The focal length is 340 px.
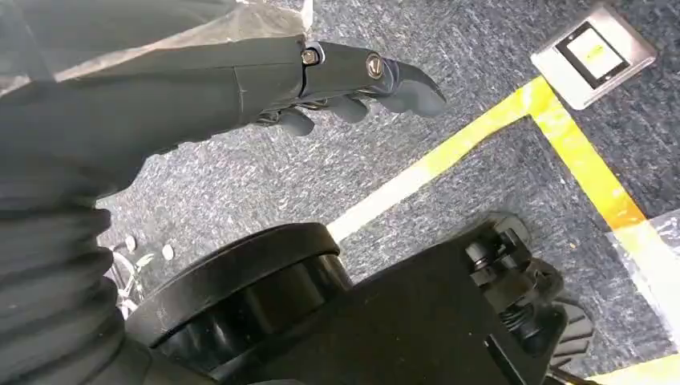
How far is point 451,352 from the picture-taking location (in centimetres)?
15.6

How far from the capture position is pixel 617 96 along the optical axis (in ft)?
1.68

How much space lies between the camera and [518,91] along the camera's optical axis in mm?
575

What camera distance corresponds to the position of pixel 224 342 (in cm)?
13.1

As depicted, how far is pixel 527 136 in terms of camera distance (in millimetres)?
571

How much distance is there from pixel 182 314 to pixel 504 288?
0.548 ft

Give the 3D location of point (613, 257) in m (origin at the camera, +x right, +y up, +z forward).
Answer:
(0.407, -0.096, 0.517)

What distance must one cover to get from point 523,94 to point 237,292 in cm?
59.0

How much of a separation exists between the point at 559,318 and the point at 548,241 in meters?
0.39

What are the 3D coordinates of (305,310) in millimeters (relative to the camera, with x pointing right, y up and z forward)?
(-17, -49, 144)

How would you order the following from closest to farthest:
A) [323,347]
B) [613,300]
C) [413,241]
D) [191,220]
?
[323,347] → [613,300] → [413,241] → [191,220]

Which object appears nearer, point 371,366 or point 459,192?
point 371,366

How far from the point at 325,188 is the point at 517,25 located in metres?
0.47

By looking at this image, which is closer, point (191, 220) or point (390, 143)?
point (390, 143)

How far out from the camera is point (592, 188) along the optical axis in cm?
52.8

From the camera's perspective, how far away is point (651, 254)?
49.7 centimetres

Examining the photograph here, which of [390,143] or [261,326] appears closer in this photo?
[261,326]

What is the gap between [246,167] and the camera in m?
0.87

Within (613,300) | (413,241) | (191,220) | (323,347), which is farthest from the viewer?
(191,220)

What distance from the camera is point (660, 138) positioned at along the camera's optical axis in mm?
492

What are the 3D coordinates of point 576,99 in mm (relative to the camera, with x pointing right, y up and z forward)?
(362, 148, 534)

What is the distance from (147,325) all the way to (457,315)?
13.8cm

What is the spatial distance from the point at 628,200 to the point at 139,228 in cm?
122.7
